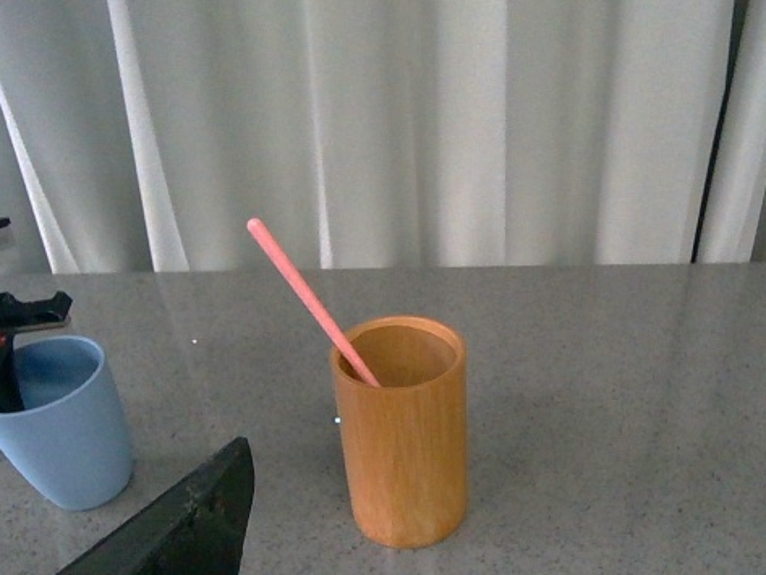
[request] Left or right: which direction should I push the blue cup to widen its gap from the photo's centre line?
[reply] left
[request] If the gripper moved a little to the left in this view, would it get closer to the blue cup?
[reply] yes
